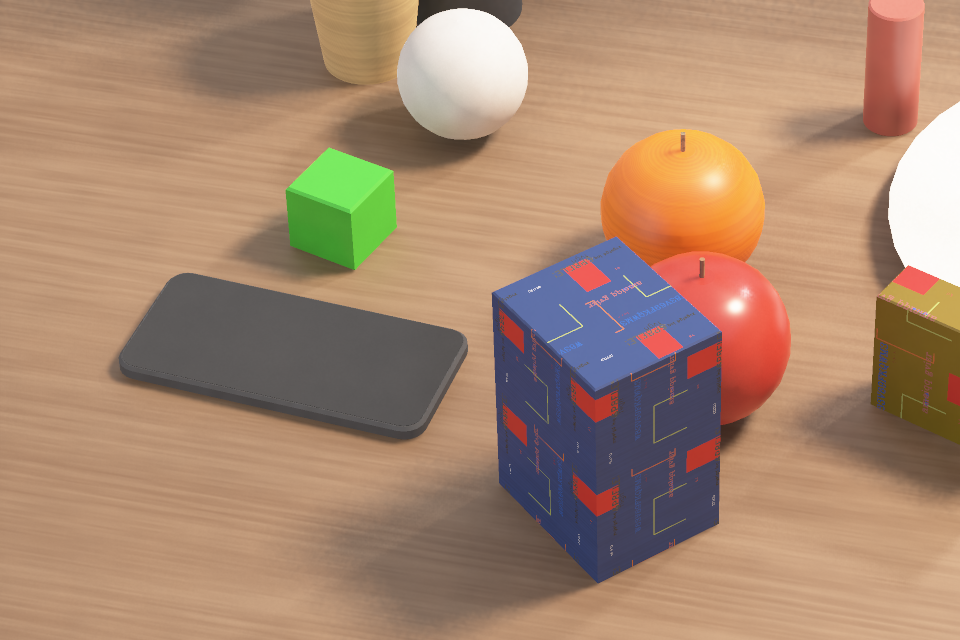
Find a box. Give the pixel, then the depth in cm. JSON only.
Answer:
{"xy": [608, 407], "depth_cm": 149.5}

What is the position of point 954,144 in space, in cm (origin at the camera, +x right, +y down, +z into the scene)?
(23.8, -8.8, 176.8)

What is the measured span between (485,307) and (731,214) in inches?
5.13

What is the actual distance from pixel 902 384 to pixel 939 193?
0.507 feet

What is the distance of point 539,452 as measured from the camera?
1558 mm

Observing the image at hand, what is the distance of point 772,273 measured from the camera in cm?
171.8

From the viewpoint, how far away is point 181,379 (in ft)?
5.451

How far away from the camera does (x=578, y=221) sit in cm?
175.3

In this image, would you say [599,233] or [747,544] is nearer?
[747,544]

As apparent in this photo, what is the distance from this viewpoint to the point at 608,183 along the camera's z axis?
169.0 centimetres

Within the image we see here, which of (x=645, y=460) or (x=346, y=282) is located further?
(x=346, y=282)

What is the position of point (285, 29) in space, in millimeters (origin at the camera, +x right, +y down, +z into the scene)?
(-104, -155, 1883)

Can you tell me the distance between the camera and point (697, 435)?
1.541 meters

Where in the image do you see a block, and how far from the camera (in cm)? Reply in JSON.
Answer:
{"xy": [341, 208], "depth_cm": 170.7}

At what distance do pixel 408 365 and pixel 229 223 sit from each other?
0.151 metres

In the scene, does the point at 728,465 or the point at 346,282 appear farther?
the point at 346,282

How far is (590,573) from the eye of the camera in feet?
5.124

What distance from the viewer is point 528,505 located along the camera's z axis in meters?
1.591

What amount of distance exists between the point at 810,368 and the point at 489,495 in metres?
0.172
